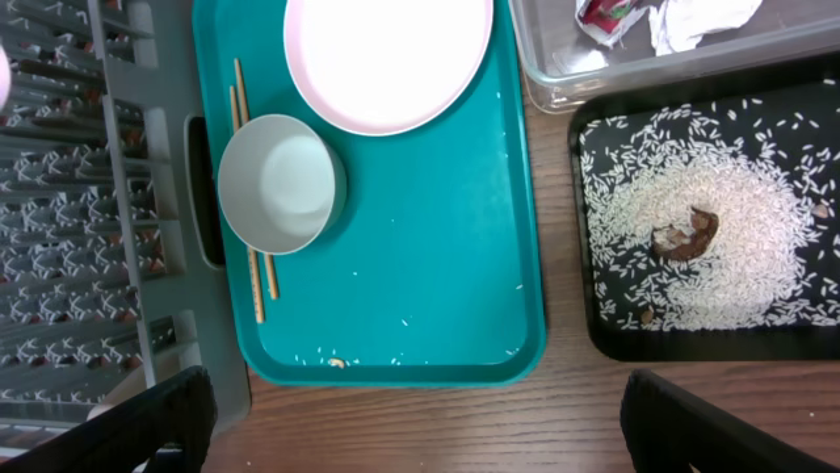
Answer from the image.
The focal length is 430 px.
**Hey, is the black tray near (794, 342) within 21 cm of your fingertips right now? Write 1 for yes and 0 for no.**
0

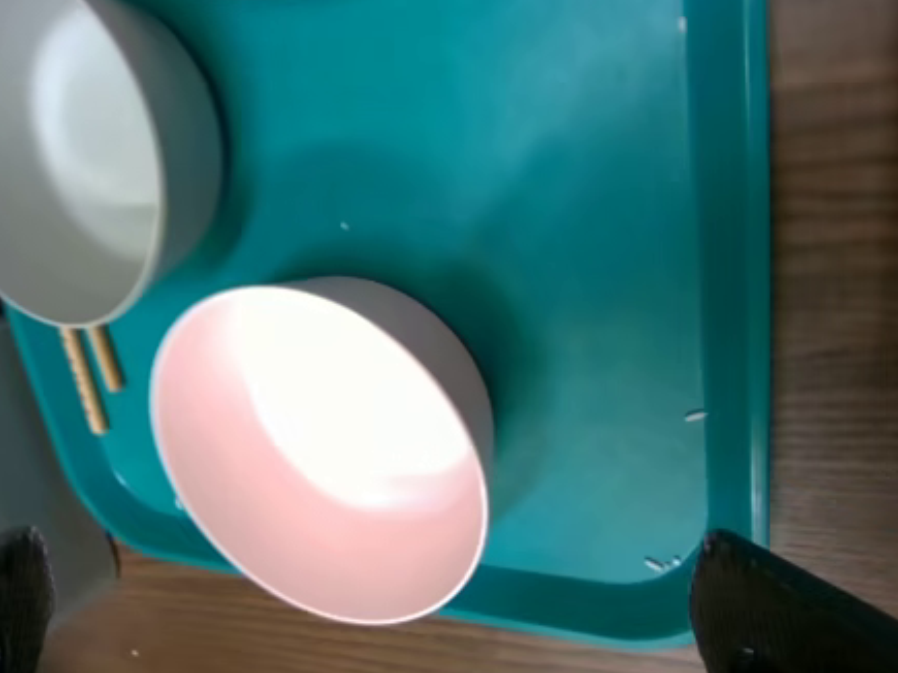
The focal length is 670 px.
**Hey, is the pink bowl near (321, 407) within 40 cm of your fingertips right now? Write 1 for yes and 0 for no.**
1

